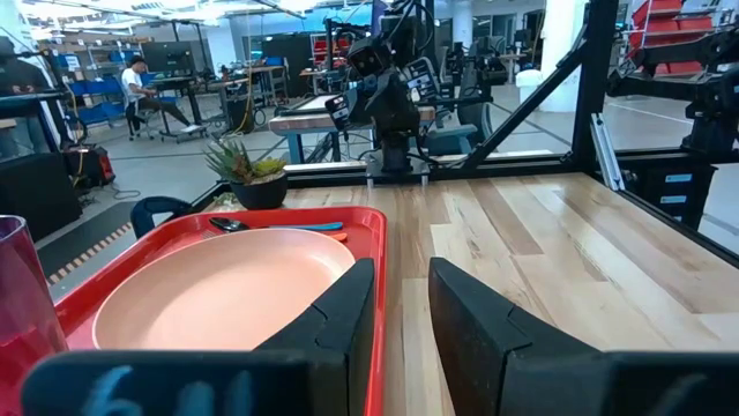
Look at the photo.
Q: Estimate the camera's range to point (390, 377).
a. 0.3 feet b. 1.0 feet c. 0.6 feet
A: b. 1.0 feet
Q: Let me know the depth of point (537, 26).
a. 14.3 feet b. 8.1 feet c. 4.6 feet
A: a. 14.3 feet
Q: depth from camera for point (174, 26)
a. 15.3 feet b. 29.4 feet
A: a. 15.3 feet
